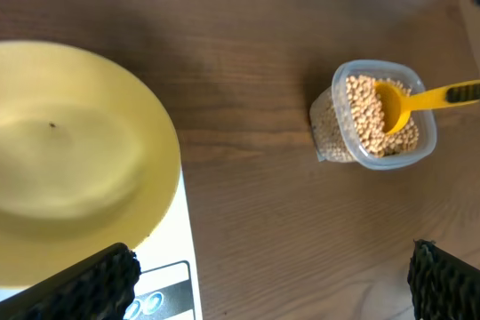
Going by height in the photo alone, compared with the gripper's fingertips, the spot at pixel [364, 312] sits lower.
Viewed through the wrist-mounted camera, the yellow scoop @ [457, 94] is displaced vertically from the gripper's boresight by 0.007 m up.
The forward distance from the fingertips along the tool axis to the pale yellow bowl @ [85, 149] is 0.095 m.
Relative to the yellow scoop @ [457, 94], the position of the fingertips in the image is lower.
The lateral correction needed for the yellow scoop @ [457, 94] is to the right.
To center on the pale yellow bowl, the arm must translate left.
